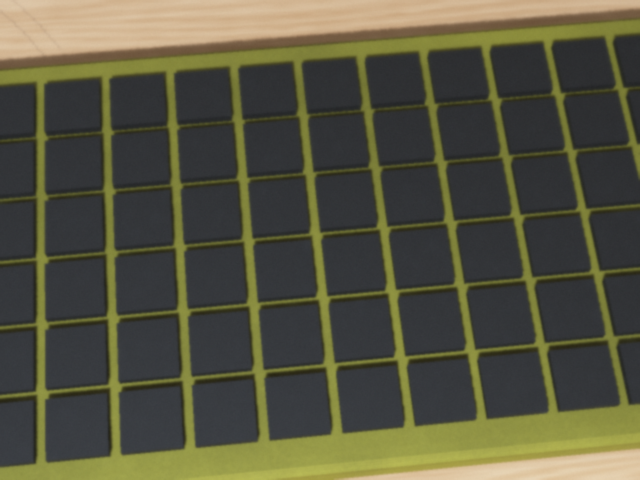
Q: Let me know the depth of the surface at (501, 196).
A: roughly 30.0cm
Q: i need the depth for the surface at (508, 277)
A: roughly 29.2cm
Q: What distance separates the surface at (534, 156) from the camera?
A: roughly 30.9cm
